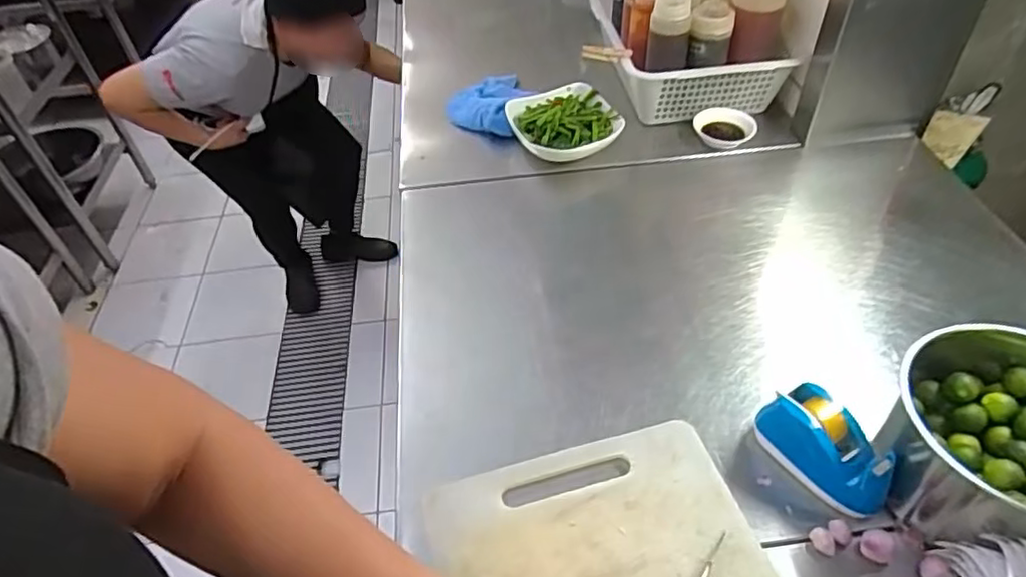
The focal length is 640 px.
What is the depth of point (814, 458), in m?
0.527
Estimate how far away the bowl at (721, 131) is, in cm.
93.5
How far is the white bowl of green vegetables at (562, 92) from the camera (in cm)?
93.2
